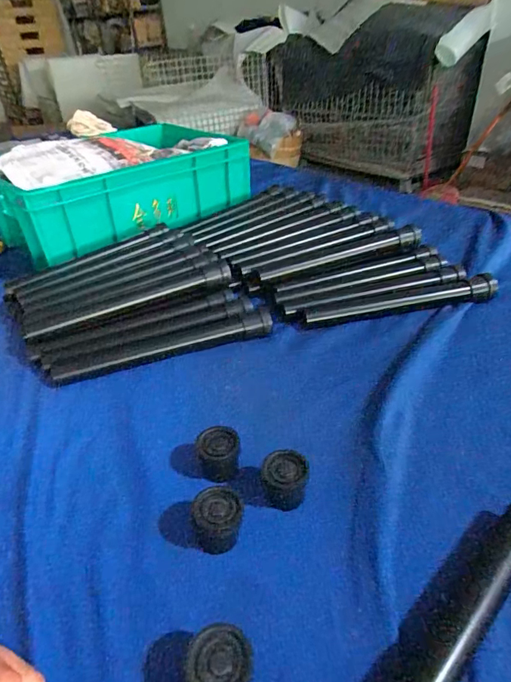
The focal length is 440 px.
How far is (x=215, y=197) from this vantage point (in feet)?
2.571

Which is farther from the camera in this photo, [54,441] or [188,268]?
[188,268]

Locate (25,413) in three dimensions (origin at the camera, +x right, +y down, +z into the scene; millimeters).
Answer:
(-229, 72, 434)

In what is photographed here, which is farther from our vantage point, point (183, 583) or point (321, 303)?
point (321, 303)

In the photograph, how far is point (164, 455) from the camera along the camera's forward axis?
1.262 ft

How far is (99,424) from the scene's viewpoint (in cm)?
41.8

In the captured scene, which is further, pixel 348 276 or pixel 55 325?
pixel 348 276

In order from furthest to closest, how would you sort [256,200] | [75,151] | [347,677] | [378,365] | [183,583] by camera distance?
[256,200], [75,151], [378,365], [183,583], [347,677]

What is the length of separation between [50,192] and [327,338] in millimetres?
421

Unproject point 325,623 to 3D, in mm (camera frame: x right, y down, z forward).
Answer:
(44, 175, 271)

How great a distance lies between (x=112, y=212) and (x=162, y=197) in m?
0.087

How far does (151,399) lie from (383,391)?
231 millimetres

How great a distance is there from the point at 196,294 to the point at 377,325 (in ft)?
0.744

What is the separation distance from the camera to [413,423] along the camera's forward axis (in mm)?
392

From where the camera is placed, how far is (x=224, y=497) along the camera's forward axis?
311mm

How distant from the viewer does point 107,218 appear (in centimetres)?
67.3

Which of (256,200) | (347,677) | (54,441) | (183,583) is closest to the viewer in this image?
(347,677)

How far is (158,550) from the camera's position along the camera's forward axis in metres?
0.315

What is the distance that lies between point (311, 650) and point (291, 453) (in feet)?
0.418

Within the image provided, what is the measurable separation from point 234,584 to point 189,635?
40 mm

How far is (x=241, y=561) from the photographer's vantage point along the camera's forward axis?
0.304 meters

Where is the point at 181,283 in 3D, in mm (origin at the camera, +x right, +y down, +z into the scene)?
(-93, -73, 551)

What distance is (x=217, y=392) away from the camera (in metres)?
0.447
